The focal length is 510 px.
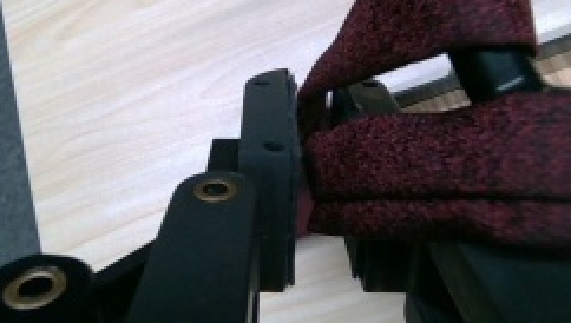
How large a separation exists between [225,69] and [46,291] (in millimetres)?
212

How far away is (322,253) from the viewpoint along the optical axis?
239 mm

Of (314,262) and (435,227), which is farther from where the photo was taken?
(314,262)

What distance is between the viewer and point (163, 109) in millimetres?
267

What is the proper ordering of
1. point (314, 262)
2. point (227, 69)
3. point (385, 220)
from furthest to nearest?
1. point (227, 69)
2. point (314, 262)
3. point (385, 220)

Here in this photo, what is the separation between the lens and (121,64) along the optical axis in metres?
0.28

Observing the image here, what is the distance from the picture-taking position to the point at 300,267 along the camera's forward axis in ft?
0.78

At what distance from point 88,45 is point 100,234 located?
10.6cm

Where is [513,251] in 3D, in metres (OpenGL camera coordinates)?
(0.029, -0.011, -0.067)

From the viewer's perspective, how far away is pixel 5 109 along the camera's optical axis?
100.3 cm

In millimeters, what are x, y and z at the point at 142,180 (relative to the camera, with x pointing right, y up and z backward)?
(-73, -9, -261)

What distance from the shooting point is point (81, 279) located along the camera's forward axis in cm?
6.3

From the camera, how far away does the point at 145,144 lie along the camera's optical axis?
26.4cm

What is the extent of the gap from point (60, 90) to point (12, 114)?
830 millimetres

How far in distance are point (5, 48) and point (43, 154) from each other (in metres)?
0.91

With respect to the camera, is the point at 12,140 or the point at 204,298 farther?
the point at 12,140

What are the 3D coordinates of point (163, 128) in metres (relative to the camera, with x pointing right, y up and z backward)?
(-0.063, 0.017, -0.265)

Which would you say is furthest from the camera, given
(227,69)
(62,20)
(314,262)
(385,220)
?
(62,20)

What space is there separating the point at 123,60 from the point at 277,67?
87mm

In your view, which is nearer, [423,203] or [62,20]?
[423,203]

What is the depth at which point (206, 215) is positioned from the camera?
0.233 feet

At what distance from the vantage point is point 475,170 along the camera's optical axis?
6.8 centimetres

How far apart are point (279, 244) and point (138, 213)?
18.5 centimetres
